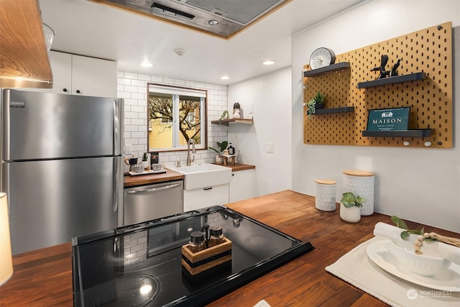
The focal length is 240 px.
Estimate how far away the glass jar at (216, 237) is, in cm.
86.9
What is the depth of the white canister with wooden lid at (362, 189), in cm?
138.2
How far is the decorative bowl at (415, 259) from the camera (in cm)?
76.1
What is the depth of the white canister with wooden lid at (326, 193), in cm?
143.8
